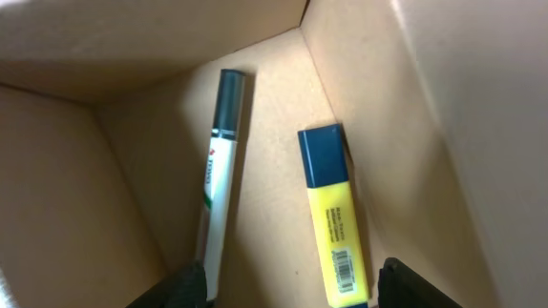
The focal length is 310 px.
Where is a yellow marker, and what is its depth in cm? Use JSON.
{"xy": [328, 190], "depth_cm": 17.4}
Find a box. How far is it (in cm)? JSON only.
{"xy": [106, 66], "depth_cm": 12.9}
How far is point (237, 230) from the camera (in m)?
0.188
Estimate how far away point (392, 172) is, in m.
0.138
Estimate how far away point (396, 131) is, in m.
0.119
